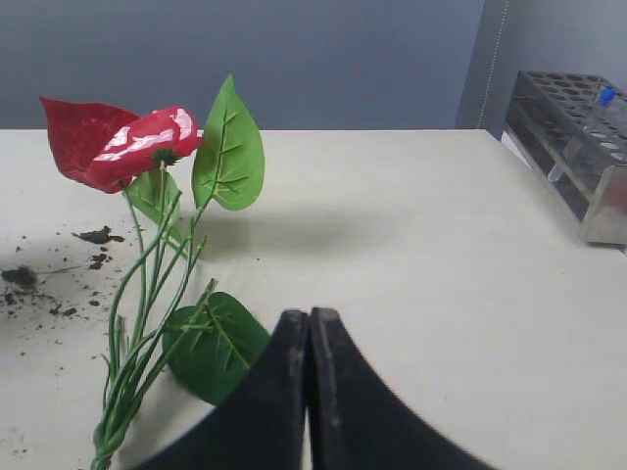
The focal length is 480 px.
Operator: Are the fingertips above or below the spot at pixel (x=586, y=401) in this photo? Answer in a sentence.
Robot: In the photo, the fingertips are above the spot at pixel (x=586, y=401).
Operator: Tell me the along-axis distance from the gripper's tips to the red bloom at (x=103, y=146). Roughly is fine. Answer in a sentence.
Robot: The forward distance from the fingertips along the approach axis to the red bloom at (x=103, y=146) is 35 cm.
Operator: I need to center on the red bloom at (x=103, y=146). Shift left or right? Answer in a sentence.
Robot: Aligning the TCP with the red bloom at (x=103, y=146) requires a shift to the left.
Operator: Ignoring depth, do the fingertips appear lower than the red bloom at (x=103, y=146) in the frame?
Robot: Yes.
